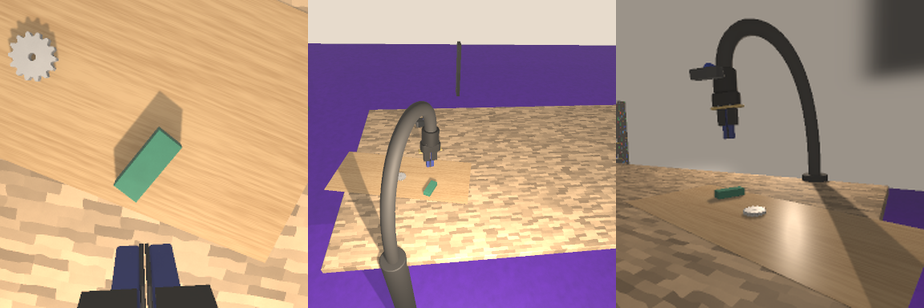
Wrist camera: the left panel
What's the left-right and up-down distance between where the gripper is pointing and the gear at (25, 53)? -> Shift 11.5 centimeters to the left and 12.2 centimeters up.
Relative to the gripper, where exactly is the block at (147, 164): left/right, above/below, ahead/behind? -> Estimate: 0.7 centimeters to the right, 1.1 centimeters up and 13.4 centimeters forward.
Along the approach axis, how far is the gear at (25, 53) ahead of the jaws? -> About 15.4 centimeters along the axis.
